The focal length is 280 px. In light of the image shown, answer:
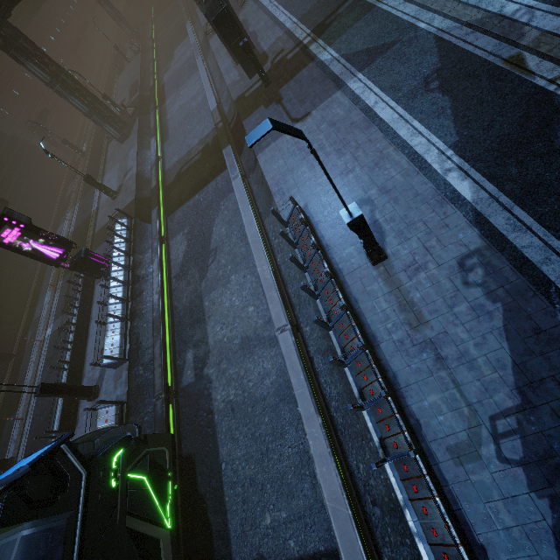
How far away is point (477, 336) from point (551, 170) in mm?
4867

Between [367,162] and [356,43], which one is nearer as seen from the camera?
[367,162]

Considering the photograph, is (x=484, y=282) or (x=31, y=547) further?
(x=31, y=547)

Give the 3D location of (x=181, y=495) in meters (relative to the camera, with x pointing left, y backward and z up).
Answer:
(3.69, -10.50, -8.09)

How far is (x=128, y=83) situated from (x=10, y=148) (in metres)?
16.2

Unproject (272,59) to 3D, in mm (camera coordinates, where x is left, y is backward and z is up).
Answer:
(480, -18062, 14252)

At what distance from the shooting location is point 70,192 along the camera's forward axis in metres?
31.6

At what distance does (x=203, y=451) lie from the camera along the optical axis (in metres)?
10.9

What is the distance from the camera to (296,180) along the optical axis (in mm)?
12406

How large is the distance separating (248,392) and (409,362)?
6.21 metres

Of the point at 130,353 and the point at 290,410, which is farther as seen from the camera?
the point at 130,353

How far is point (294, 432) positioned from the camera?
30.6 ft

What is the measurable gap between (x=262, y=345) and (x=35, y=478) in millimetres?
7278

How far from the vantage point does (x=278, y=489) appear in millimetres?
8898

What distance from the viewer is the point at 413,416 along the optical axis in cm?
687

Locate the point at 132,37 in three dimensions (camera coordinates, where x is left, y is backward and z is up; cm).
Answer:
(2312, -4391, 3807)

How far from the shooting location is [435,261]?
8.00m

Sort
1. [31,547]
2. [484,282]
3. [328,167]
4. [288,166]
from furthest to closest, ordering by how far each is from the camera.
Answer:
[288,166], [328,167], [31,547], [484,282]

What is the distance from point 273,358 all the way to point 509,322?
7356 millimetres

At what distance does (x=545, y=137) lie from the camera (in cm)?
771

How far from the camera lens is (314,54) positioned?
15.6 m

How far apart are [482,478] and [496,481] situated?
0.76 feet

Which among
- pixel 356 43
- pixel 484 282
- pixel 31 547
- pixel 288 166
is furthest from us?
pixel 356 43
